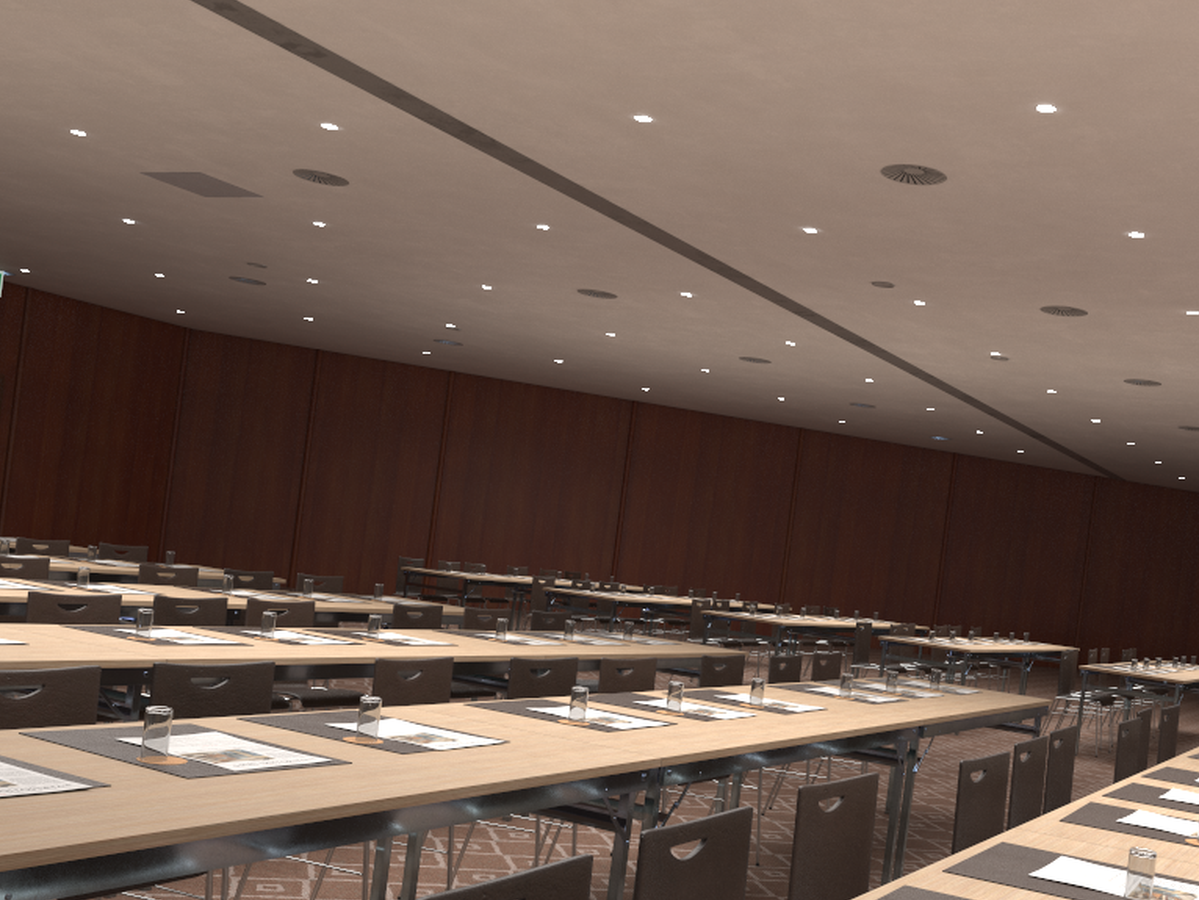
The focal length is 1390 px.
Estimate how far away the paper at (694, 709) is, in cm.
531.1
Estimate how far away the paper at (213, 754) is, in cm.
323.1
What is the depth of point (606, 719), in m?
4.695
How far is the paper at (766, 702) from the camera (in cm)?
589.6
